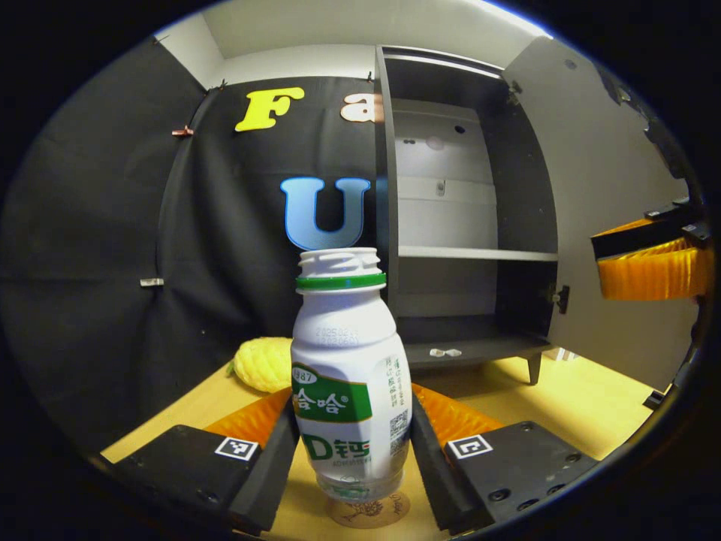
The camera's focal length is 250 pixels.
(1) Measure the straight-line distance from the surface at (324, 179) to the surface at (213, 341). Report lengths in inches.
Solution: Estimated: 32.4in.
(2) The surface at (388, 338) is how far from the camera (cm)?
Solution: It's 9.4cm away.
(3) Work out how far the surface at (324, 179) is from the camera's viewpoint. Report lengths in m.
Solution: 0.797m from the camera.
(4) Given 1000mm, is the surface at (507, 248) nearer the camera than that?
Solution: yes
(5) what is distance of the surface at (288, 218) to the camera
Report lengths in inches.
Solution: Estimated at 31.1in.
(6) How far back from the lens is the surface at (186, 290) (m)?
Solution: Approximately 0.735m.
